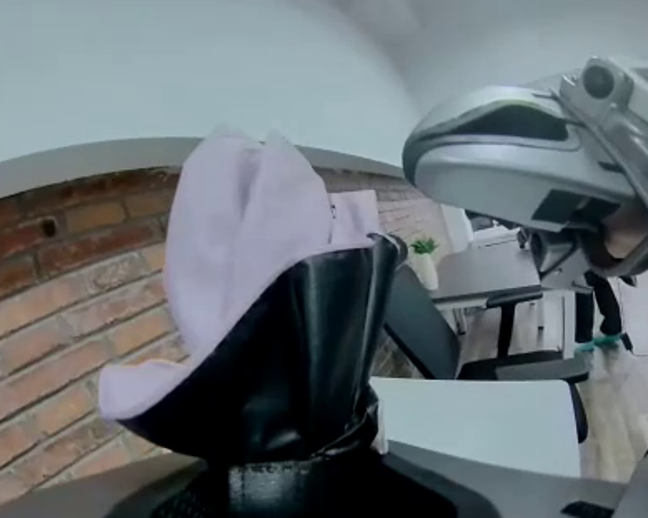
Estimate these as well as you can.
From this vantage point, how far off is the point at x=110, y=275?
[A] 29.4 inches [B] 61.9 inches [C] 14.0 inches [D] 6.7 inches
C
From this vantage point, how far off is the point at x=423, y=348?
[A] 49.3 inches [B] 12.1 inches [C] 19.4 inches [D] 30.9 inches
D
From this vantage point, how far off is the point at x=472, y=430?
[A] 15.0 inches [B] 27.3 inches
A
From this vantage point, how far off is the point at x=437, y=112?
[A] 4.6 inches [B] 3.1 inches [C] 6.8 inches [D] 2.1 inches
A
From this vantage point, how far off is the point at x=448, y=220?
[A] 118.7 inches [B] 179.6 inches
A
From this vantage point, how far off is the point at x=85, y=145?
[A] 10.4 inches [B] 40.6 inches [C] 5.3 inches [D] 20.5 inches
A
